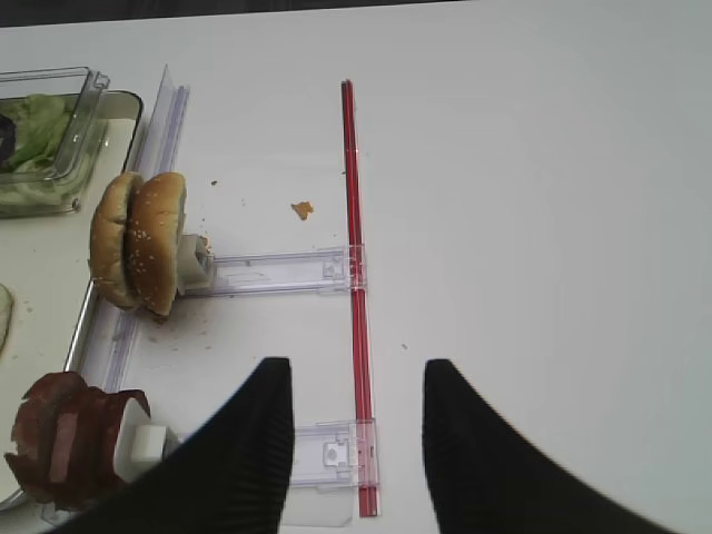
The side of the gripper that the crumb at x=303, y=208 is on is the left.
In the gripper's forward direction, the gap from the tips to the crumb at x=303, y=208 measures 0.33 m.
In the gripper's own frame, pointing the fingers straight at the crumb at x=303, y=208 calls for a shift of 0.04 m to the left and 0.06 m down.
